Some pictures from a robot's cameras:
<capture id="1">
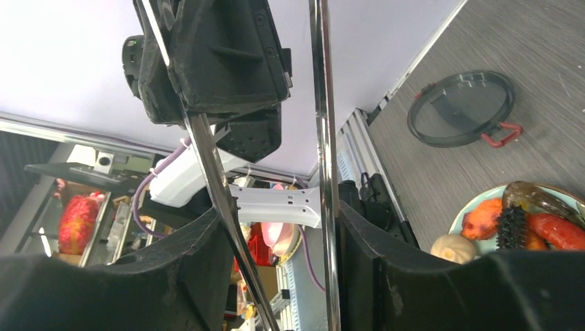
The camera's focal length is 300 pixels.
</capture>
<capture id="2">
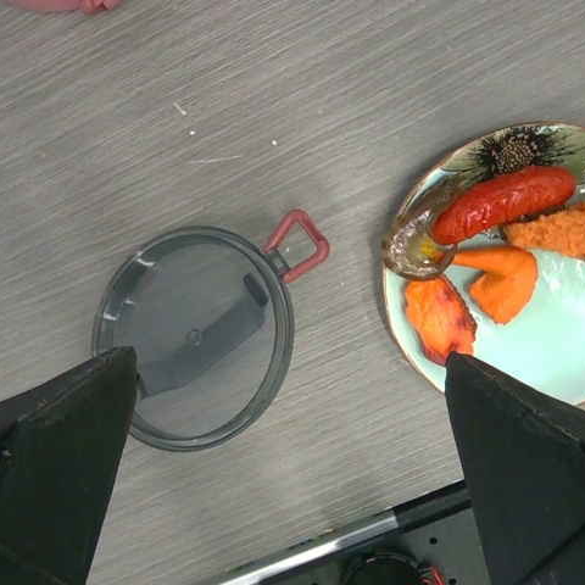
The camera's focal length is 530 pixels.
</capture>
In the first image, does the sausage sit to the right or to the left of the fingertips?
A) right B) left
A
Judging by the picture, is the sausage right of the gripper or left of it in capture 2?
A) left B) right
B
